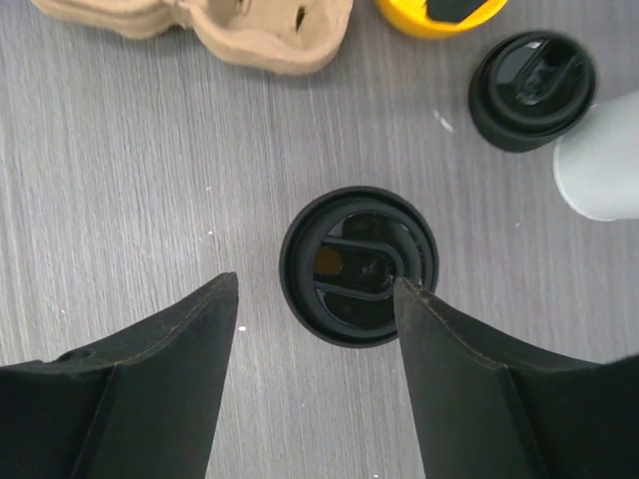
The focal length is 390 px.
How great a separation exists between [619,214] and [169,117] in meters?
0.38

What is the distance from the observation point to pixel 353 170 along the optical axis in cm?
32.2

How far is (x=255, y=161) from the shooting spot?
311 millimetres

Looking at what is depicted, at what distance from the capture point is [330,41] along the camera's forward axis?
25.5 cm

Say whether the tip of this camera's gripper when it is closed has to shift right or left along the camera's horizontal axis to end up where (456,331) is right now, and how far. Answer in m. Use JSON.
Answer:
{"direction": "right", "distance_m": 0.034}

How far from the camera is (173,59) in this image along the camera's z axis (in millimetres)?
300

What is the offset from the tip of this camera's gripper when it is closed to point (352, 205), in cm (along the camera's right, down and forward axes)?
(1.9, -3.5, 4.9)

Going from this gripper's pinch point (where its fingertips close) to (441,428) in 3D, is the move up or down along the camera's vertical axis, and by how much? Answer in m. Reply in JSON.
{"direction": "down", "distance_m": 0.027}

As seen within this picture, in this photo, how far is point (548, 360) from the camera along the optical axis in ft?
0.23

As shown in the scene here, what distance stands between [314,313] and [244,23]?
21.9 centimetres

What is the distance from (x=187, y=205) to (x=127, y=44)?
13.0 centimetres

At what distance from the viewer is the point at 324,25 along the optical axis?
262mm

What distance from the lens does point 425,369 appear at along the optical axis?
0.349 ft

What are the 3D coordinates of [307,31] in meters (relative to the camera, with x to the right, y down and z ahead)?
(-0.010, -0.151, 0.282)

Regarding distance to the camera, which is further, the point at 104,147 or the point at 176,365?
the point at 104,147

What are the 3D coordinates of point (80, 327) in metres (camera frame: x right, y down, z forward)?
(-0.184, 0.068, 0.297)

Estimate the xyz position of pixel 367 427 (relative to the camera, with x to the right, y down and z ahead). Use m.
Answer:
(0.040, 0.161, 0.331)

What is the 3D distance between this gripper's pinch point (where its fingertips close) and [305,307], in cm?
5.7

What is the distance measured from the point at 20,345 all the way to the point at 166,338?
286 mm

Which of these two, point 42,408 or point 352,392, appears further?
point 352,392

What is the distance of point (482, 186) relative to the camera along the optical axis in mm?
339

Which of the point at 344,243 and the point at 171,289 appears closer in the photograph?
the point at 344,243

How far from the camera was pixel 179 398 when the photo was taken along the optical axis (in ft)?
0.30

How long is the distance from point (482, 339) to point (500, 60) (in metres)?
0.29

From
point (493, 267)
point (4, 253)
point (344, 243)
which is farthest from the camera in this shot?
point (493, 267)

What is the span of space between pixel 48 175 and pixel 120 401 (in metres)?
0.29

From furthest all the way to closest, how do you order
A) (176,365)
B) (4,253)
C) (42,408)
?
(4,253)
(176,365)
(42,408)
